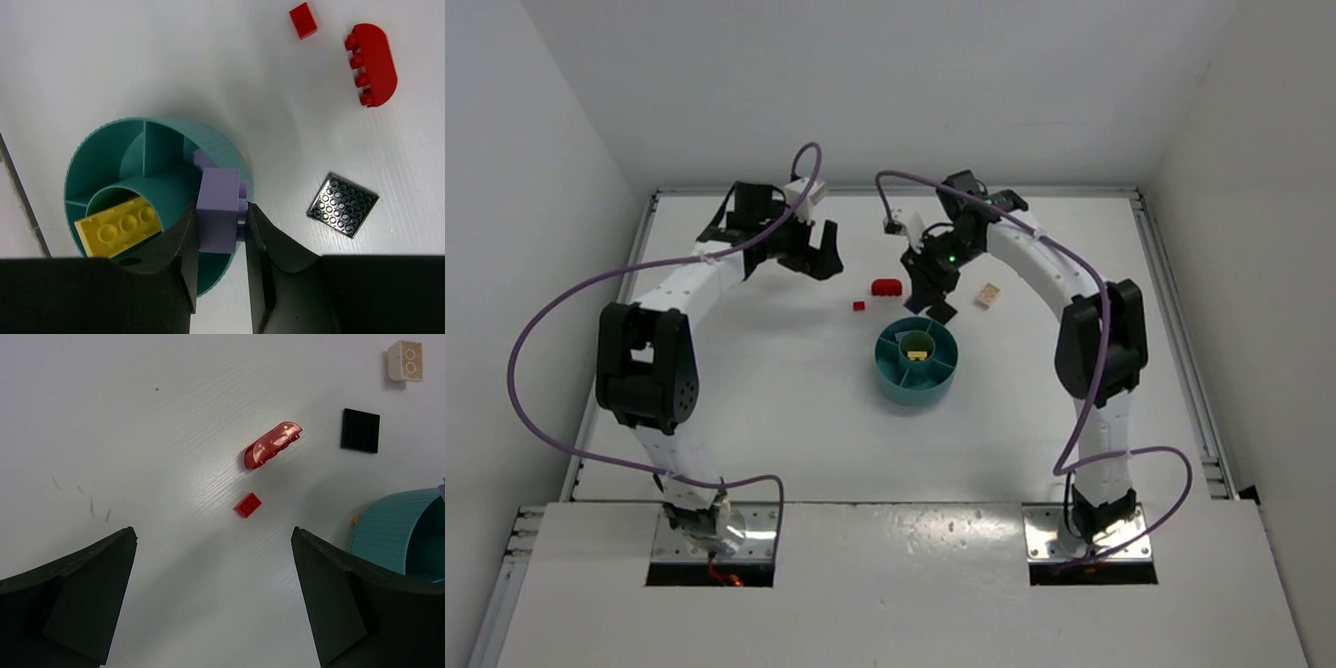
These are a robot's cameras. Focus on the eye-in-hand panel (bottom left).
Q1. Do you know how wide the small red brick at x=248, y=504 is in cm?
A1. 1.8 cm

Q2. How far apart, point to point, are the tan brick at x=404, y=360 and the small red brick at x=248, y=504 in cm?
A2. 25.8 cm

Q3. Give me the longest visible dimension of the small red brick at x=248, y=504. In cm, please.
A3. 2.7 cm

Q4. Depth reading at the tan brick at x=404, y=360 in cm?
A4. 32.2 cm

